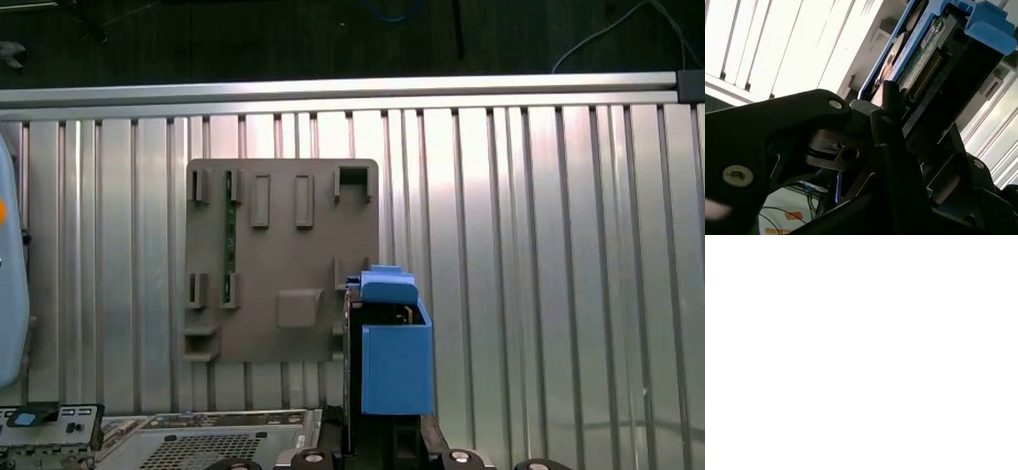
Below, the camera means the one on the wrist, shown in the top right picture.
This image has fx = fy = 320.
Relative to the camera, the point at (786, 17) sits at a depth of 46.1 cm.
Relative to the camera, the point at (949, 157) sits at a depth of 12.6 cm.
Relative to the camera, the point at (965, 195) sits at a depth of 10.7 cm.
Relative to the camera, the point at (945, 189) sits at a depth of 12.4 cm.
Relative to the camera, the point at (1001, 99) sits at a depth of 47.7 cm.
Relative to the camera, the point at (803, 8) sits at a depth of 45.2 cm.
